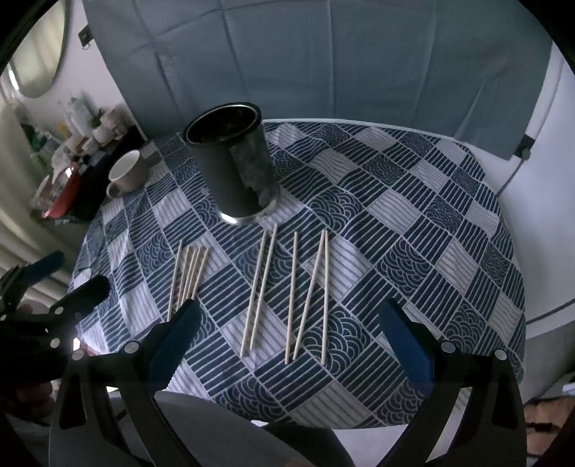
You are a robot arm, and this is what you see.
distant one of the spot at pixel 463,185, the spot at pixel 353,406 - the spot at pixel 463,185
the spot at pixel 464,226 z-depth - 31.6 cm
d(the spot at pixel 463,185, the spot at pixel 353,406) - 47.6 cm
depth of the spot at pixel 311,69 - 36.7 cm
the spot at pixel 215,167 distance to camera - 25.9 cm
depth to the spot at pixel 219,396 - 23.3 cm
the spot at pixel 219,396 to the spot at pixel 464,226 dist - 49.4 cm
